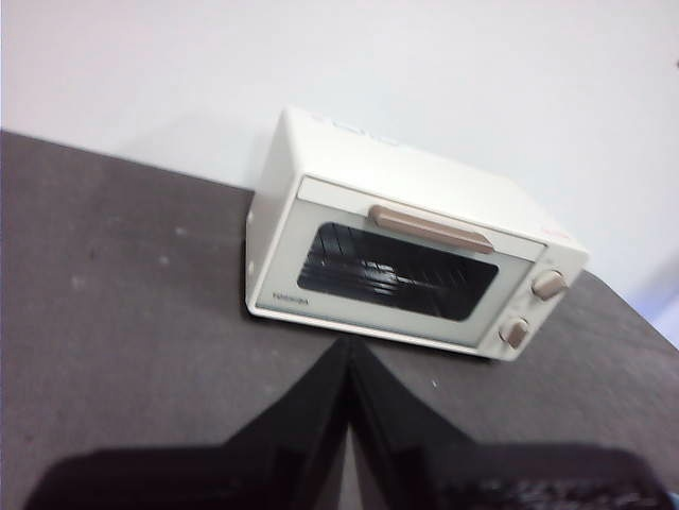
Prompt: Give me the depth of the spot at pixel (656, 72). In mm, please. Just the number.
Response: 865

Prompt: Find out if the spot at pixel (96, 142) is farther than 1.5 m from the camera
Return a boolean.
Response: false

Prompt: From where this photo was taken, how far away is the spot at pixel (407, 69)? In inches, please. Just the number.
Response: 30.1

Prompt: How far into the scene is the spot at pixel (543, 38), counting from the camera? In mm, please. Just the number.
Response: 785

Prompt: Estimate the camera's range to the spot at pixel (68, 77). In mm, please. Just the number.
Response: 667

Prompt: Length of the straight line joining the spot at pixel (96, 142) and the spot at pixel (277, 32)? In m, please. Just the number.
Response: 0.316

